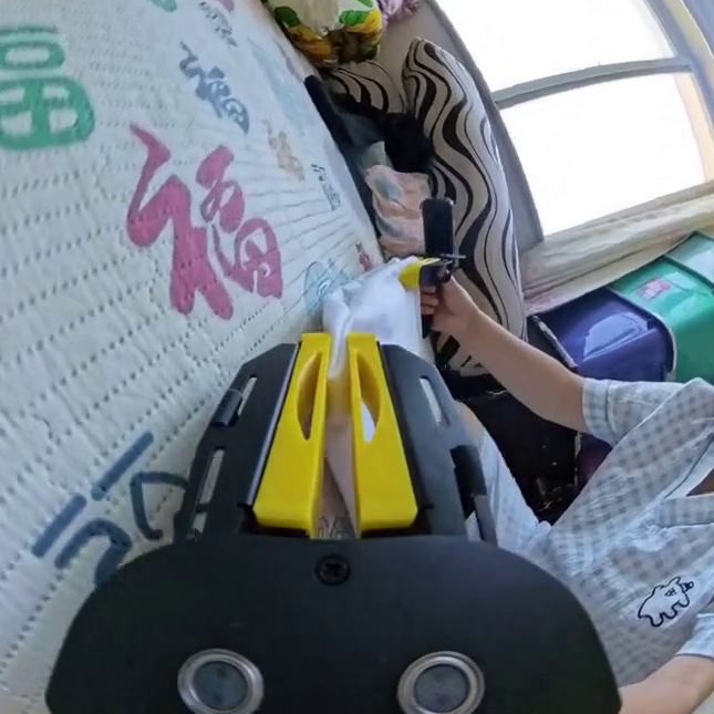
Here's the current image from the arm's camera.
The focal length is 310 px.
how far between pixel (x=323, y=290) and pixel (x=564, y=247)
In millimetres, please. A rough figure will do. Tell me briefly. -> 1262mm
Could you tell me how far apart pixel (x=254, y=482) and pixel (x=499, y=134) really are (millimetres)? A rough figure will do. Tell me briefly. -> Roughly 1511mm in a straight line.
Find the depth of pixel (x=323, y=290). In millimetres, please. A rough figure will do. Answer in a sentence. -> It's about 270mm away.
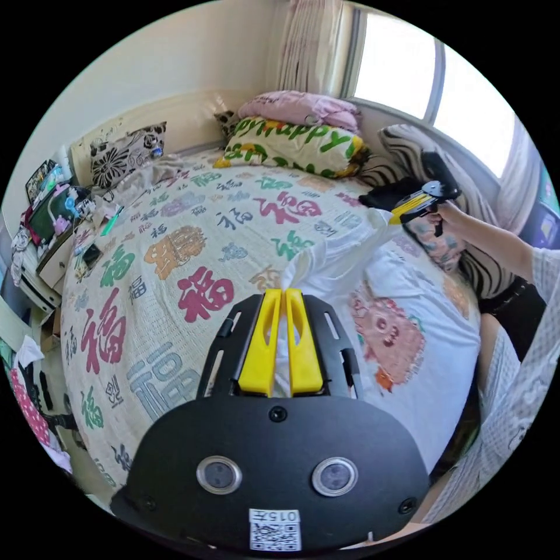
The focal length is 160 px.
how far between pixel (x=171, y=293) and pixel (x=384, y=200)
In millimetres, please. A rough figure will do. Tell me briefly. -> 876mm
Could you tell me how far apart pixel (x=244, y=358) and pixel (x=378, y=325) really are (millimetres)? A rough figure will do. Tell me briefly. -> Roughly 338mm in a straight line.
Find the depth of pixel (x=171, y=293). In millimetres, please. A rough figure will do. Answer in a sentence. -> It's about 322mm away.
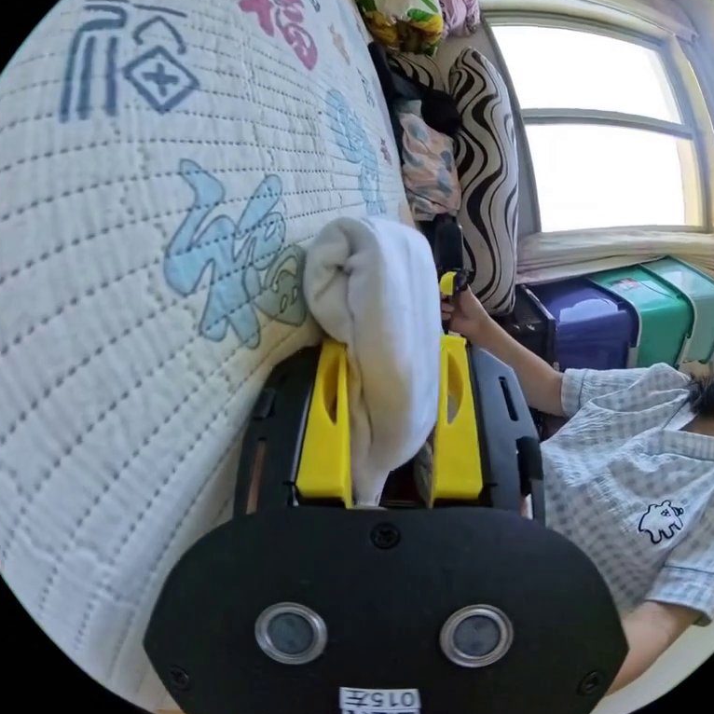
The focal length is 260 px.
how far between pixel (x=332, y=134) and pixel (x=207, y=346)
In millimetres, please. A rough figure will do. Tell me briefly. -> 199mm
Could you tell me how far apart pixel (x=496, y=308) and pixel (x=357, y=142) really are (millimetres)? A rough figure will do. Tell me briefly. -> Roughly 655mm in a straight line.
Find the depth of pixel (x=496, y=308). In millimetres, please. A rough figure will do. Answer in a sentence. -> It's about 711mm away.
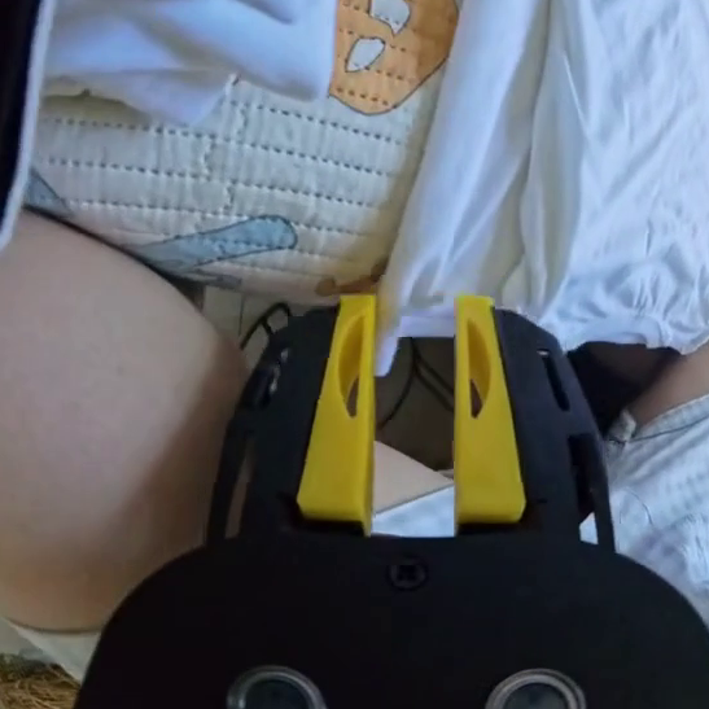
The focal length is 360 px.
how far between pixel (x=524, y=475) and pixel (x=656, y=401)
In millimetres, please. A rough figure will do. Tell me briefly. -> 528mm
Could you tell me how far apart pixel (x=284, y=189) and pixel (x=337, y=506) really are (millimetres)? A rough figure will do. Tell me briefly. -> Roughly 108mm in a straight line.
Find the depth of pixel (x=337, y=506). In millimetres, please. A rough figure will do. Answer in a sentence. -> It's about 69mm away.
